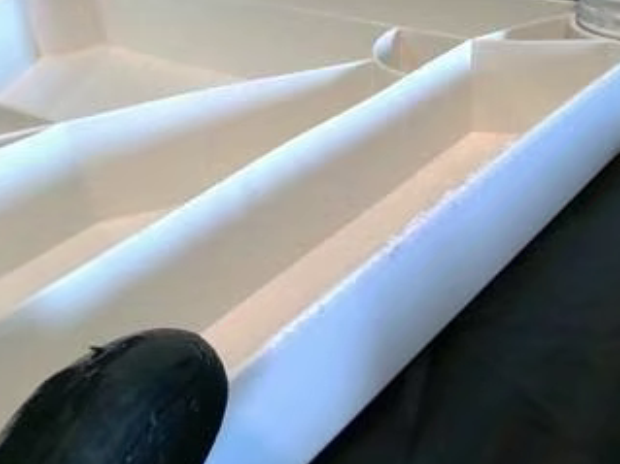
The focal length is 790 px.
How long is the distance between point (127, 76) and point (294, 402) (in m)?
0.239

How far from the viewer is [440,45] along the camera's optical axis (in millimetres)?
259

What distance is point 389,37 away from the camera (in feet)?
0.883

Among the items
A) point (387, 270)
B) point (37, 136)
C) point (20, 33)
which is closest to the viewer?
point (387, 270)

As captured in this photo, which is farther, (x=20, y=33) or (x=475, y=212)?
(x=20, y=33)

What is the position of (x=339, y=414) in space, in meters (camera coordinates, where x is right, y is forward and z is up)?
(0.006, 0.150, -0.036)

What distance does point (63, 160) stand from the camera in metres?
0.212

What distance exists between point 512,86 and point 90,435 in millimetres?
196

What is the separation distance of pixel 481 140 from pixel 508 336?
8.3 cm

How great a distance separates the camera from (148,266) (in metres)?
0.166

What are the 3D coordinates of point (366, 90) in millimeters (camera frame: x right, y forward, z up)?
(18, 244, 44)

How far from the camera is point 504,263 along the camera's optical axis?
191 millimetres

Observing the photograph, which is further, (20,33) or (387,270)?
(20,33)

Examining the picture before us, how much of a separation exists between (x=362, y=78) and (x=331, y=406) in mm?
125

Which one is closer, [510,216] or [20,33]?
[510,216]

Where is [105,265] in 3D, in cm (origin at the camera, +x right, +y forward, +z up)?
(-4.0, 15.8, -0.7)

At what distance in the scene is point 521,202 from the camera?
188mm

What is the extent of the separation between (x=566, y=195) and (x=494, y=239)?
3.9 cm

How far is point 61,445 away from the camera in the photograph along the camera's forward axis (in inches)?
2.75

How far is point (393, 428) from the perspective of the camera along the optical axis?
6.18 inches

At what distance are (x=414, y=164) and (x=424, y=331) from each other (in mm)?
71

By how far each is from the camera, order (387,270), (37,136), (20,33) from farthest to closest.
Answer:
(20,33), (37,136), (387,270)

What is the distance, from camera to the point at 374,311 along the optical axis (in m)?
0.150
